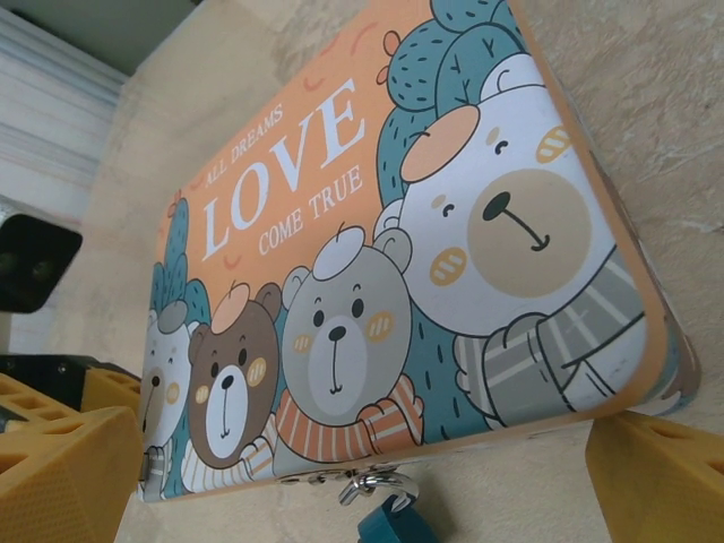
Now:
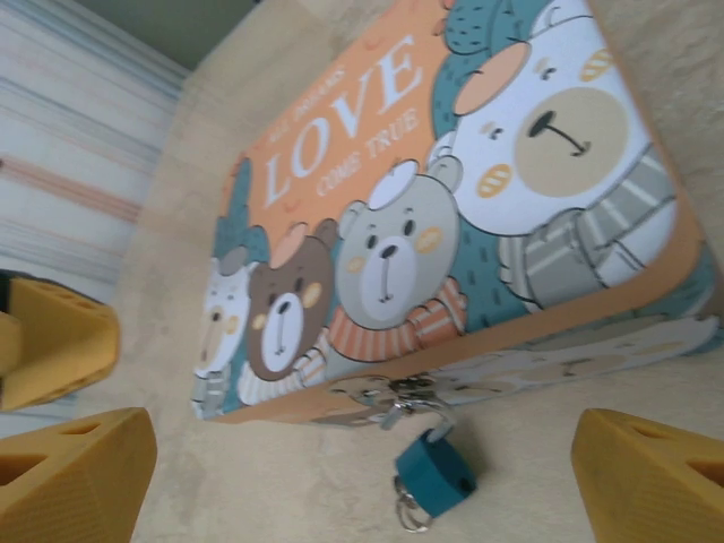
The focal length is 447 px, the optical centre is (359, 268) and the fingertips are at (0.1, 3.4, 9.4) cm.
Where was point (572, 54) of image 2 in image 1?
[526, 128]
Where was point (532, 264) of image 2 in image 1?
[493, 373]
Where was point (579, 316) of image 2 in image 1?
[544, 427]
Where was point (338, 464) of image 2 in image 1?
[300, 519]
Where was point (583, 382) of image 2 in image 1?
[547, 441]
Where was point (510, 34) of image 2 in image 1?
[458, 94]
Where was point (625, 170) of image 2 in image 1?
[589, 275]
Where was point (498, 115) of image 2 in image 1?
[449, 189]
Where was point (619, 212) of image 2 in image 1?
[585, 325]
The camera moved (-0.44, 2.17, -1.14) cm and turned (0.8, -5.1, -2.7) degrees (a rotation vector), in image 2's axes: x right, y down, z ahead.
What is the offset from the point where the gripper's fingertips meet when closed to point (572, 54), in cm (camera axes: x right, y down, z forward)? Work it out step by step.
Same point in image 1: (526, 128)
Lens distortion: small
Corrected for the turn = (526, 128) rotated by (-0.8, 5.1, 2.7) degrees = (579, 139)
Shift in y = 139 - 54 = 85 px
Pixels from centre = 139 - 268 = -129 px
Depth = (focal length * move down - pixels from centre * move ahead) / shift = (447 * 2.17 - (-129) * (-1.14)) / 85 = (969.99 - 147.06) / 85 = 822.93 / 85 = 9.7 cm
Right of the camera = (x - centre x) * depth / focal length = (572 - 359) * 9.7 / 447 = 4.6 cm
Down from the camera = (y - centre y) * depth / focal length = (54 - 268) * 9.7 / 447 = -4.6 cm
From the fingertips = (right, down, depth) - fingertips = (4.6, -4.6, 9.7) - (0.1, 3.4, 9.4) = (4.5, -8.0, 0.3) cm
If I closed now, would that point be between the fingertips? no
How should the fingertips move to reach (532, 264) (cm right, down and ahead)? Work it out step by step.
Same point in image 1: (493, 373)
Lens distortion: small
Corrected for the turn = (493, 373) rotated by (-0.8, 5.1, 2.7) degrees = (533, 390)
Shift in y = 390 - 264 = 126 px
Pixels from centre = 390 - 268 = 122 px
Depth = (focal length * move down - pixels from centre * move ahead) / shift = (447 * 2.17 - 122 * (-1.14)) / 126 = (969.99 - (-139.08)) / 126 = 1109.07 / 126 = 8.8 cm
Right of the camera = (x - centre x) * depth / focal length = (532 - 359) * 8.8 / 447 = 3.4 cm
Down from the camera = (y - centre y) * depth / focal length = (264 - 268) * 8.8 / 447 = -0.1 cm
From the fingertips = (right, down, depth) - fingertips = (3.4, -0.1, 8.8) - (0.1, 3.4, 9.4) = (3.3, -3.5, -0.6) cm
If I closed now, would that point be between the fingertips? no
